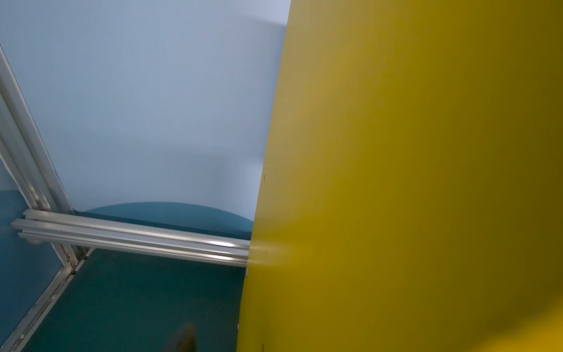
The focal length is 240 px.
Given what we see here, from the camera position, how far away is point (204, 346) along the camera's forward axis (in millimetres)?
322

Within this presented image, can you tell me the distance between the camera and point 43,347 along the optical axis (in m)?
0.285

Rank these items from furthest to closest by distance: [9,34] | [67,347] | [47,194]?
[47,194] → [67,347] → [9,34]

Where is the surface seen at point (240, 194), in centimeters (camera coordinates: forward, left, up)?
(35.9, 6.3, -2.8)

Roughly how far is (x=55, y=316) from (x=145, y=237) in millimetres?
157

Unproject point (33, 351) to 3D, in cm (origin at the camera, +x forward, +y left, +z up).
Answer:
(28.1, 32.5, -21.2)

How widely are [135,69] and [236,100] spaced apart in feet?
0.376

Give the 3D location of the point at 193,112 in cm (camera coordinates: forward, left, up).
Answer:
(29.4, 11.0, 7.2)

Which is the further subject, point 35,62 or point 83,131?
point 83,131

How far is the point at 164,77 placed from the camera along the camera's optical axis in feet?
0.896

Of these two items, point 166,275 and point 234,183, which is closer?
point 234,183

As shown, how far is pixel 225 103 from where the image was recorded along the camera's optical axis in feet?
0.950

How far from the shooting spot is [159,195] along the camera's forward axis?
0.357 m

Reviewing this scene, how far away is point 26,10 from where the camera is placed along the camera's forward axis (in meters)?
0.237

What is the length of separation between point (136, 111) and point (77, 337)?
0.297 metres

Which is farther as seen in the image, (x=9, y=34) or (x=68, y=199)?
(x=68, y=199)

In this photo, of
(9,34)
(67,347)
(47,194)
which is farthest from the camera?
(47,194)

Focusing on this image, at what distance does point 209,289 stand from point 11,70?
36.6 cm

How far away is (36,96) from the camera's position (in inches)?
11.04

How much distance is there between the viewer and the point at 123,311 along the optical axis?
335 mm

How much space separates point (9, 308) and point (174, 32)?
0.406 meters

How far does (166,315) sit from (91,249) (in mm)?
190

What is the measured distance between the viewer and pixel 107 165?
330mm
